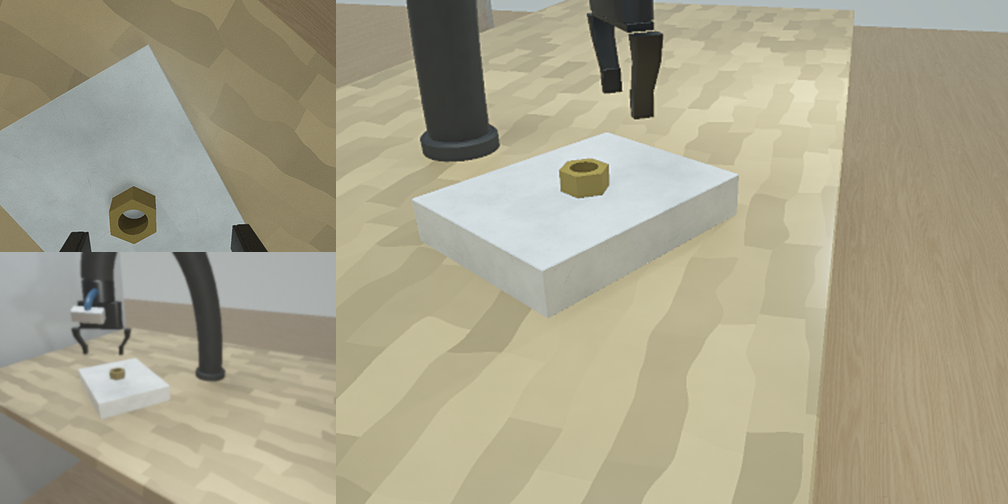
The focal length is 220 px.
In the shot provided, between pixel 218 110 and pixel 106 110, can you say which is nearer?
pixel 106 110

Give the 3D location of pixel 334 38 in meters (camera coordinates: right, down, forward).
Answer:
(0.619, -0.324, 0.829)

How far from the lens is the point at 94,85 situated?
0.567ft

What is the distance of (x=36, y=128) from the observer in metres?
0.178

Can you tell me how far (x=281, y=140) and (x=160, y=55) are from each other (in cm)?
16.1

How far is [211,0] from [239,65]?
6.5 centimetres

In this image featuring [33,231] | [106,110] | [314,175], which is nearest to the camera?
[106,110]

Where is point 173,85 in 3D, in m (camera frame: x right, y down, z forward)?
(0.005, -0.040, 0.220)

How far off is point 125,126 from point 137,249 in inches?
4.96

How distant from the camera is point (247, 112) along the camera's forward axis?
23.5cm

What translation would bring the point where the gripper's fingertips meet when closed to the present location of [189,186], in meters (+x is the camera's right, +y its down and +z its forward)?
(0.023, -0.007, 0.083)

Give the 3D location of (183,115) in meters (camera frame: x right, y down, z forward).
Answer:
(0.013, -0.009, 0.186)

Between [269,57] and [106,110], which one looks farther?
[269,57]

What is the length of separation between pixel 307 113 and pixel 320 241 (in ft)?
0.590

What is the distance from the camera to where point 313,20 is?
805 mm

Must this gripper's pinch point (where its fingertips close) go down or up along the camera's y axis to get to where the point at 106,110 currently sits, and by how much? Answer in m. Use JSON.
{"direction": "up", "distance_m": 0.075}

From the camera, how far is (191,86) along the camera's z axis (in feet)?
0.729

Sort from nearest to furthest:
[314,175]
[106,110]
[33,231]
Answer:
1. [106,110]
2. [33,231]
3. [314,175]

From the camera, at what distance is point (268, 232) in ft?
0.922

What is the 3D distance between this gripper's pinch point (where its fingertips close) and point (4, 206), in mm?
156

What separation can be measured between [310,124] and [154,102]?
18.0 centimetres

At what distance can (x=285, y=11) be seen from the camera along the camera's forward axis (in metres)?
0.788

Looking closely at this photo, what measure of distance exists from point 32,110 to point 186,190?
0.165 meters

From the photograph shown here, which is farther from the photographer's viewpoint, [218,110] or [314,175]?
[314,175]

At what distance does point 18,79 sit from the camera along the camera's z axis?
206 mm

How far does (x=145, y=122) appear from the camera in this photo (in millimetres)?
185

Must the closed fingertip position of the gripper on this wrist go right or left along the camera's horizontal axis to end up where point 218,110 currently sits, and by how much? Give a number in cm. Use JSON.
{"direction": "right", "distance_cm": 5.6}
